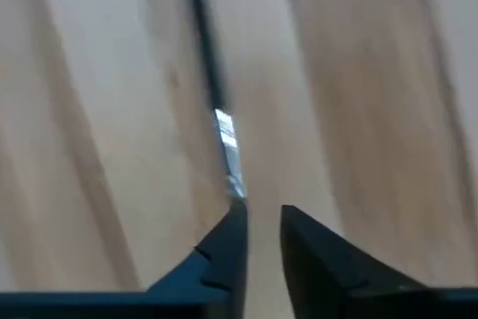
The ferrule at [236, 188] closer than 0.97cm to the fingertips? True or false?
False

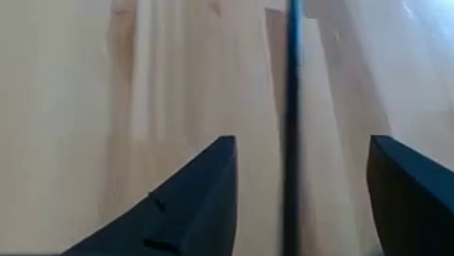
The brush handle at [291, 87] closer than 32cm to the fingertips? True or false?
True

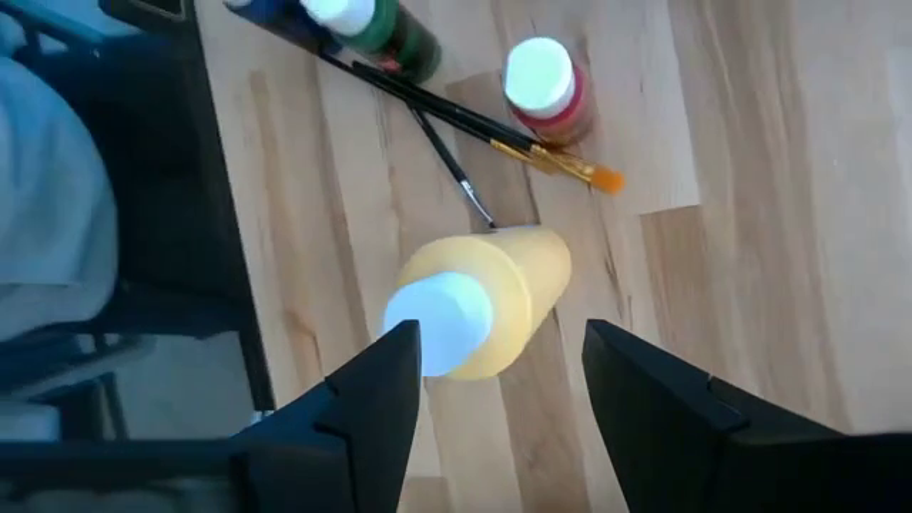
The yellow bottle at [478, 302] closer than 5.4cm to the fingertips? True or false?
True

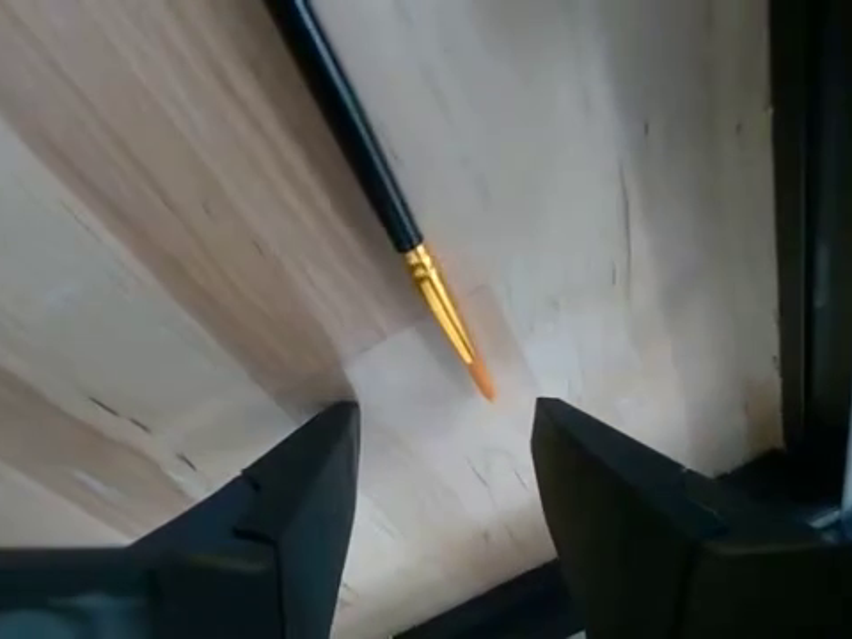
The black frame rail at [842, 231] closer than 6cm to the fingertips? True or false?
False

